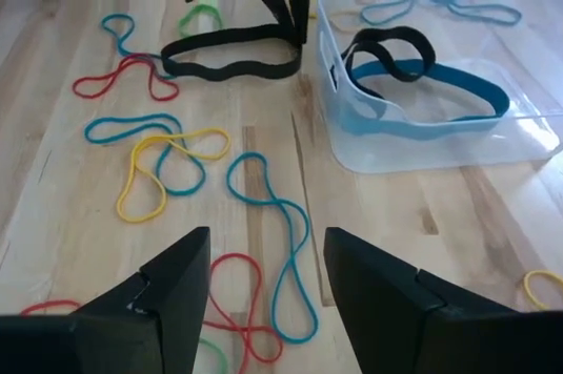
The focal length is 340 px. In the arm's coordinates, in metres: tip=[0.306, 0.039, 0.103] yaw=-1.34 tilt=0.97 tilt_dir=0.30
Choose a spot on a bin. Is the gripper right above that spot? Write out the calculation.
Bin: pixel (434, 115)
Where the gripper would land: (278, 330)
Gap right in the image: about 0.144 m
Gap up in the image: about 0.172 m
Image right, in the arm's axes = (cos(yaw), sin(yaw)) = (cos(-1.34), sin(-1.34)) = (0.229, -0.973)
Image up, in the arm's axes = (-sin(yaw), cos(yaw)) = (0.973, 0.229)
Move = gap right * image right + gap up * image up = 0.144 * (0.229, -0.973) + 0.172 * (0.973, 0.229) = (0.200, -0.101) m
New position = tip + move = (0.306, 0.039) + (0.200, -0.101) = (0.506, -0.062) m
Length of the move = sqrt(0.200^2 + (-0.101)^2) = 0.224 m
Lined up (within 0.02 m)? 0.224 >= 0.02, so no
